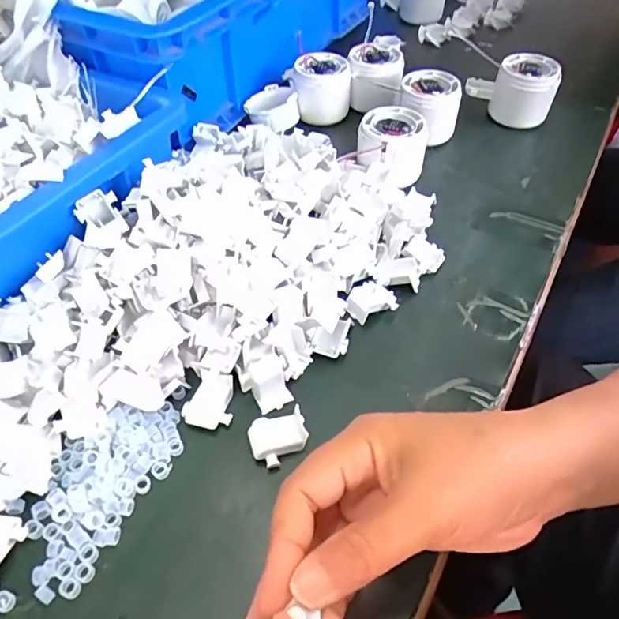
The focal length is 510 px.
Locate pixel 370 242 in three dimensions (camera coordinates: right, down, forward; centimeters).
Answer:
(4.6, -5.0, 38.7)

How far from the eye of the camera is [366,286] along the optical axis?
37.4cm

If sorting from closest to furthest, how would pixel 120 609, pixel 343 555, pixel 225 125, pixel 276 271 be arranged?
pixel 343 555 < pixel 120 609 < pixel 276 271 < pixel 225 125

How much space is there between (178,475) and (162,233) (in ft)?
0.49

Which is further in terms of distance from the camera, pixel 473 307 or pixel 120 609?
pixel 473 307

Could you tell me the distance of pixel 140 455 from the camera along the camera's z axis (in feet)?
0.96

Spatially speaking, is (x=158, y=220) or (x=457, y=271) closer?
(x=158, y=220)

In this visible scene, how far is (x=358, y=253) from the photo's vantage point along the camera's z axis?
0.38 metres

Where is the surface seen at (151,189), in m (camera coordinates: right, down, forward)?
(-0.107, -0.082, 0.348)

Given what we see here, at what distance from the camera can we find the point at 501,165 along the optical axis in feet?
1.55

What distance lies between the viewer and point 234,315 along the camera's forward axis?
327 millimetres

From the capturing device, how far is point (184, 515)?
0.28 meters

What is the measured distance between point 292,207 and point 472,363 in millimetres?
170

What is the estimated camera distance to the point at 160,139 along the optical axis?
0.39 meters

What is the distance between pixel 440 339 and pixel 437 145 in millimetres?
245

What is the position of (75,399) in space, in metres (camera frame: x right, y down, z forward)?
(-0.136, 0.052, 0.299)

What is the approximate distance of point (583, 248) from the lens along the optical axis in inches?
40.65

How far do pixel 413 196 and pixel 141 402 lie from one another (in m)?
0.26

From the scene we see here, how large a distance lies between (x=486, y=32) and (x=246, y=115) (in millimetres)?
375

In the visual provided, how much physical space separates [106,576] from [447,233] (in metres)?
0.33

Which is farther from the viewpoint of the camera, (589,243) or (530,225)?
(589,243)

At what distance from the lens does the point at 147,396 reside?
30.8 centimetres

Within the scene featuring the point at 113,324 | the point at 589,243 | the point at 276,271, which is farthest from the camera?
the point at 589,243
